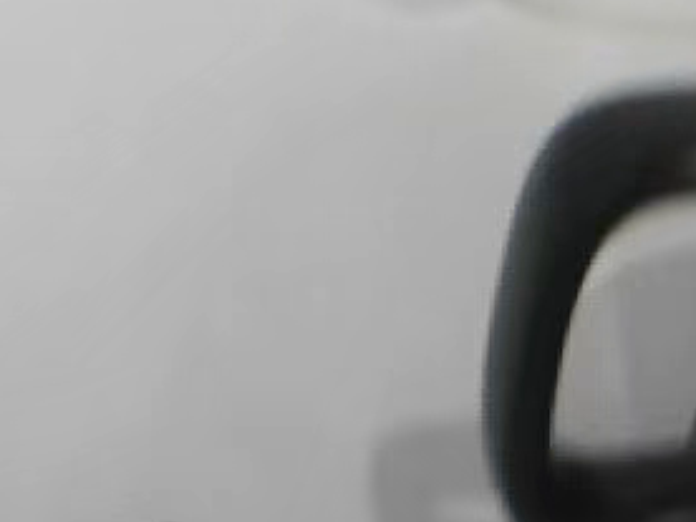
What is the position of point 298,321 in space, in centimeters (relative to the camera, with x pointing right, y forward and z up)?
(-0.8, 19.9, -1.0)

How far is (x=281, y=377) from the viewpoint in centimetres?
18.9

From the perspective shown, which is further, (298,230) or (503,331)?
(298,230)

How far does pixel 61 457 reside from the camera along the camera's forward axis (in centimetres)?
17.5

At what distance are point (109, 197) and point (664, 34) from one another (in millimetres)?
135

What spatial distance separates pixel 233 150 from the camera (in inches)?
9.54

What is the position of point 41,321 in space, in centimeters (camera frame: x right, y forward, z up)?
(-4.9, 19.9, -1.0)

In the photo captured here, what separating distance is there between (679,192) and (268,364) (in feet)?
0.31

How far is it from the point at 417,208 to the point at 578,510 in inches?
4.02

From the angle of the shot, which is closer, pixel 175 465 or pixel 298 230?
pixel 175 465

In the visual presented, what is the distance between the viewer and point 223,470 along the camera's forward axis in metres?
0.17

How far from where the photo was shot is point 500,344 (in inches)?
4.95

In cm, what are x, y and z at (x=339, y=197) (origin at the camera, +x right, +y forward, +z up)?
(-0.2, 22.9, 1.2)

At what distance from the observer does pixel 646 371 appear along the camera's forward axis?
7.43 inches

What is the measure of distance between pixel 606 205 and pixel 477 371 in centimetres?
8.3

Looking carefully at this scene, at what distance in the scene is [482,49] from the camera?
279mm

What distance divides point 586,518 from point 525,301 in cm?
2.8

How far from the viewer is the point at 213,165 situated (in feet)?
0.78

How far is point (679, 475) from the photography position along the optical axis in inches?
5.32

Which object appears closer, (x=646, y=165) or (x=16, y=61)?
(x=646, y=165)

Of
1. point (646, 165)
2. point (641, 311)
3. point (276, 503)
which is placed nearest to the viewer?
point (646, 165)

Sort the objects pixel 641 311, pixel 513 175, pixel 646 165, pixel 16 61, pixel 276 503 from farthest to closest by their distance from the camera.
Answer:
1. pixel 16 61
2. pixel 513 175
3. pixel 641 311
4. pixel 276 503
5. pixel 646 165

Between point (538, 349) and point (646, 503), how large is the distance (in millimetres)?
25
